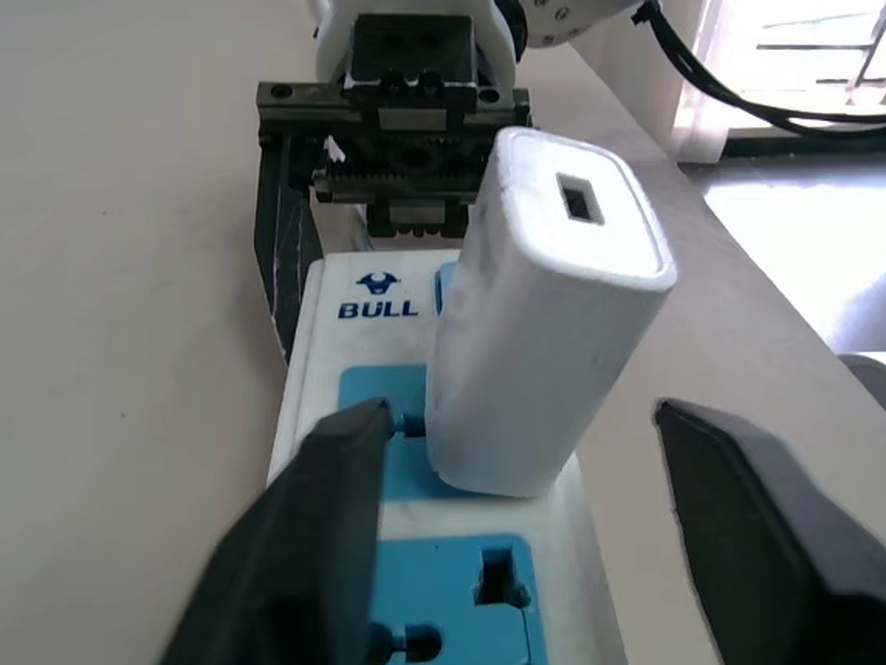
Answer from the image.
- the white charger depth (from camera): 75 mm
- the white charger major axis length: 59 mm
